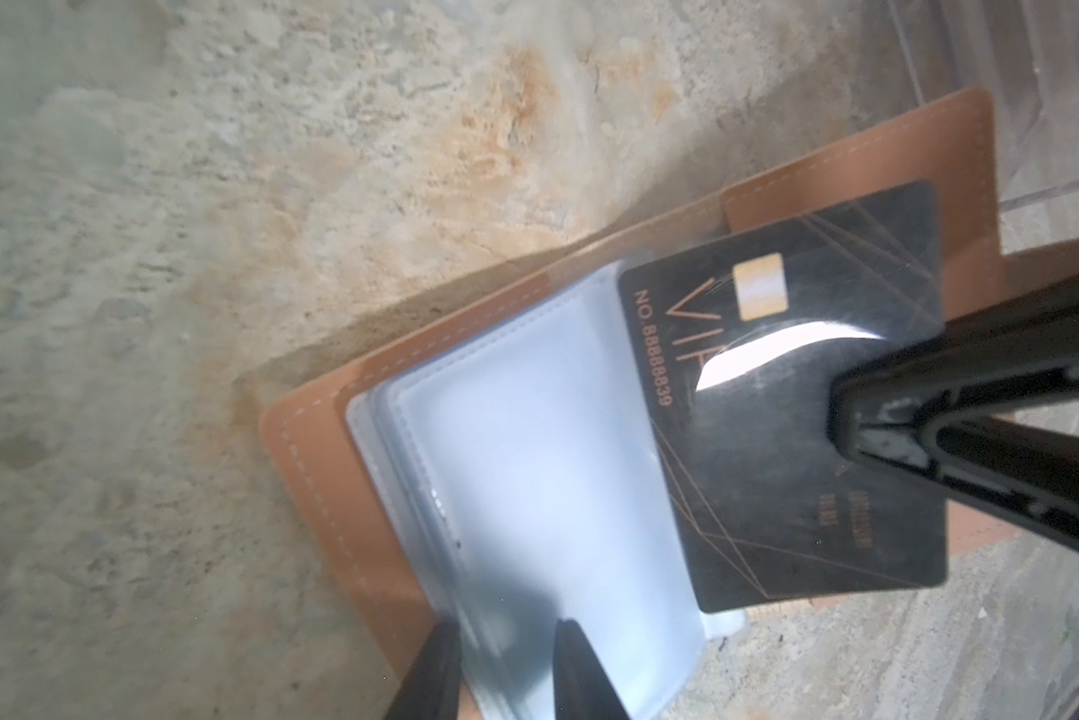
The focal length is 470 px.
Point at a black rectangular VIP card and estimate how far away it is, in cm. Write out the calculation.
Pixel: (763, 312)
Edge pixels: (772, 224), (861, 590)
Size in the image = sqrt((861 - 772)^2 + (590 - 224)^2) = 377 px
Physical size ≈ 8.7 cm
Depth = focal length * physical size / size in the image = 470 * 8.7 / 377 = 10.8 cm
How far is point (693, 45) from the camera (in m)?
0.105
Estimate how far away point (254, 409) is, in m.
0.078
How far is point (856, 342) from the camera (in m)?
0.100
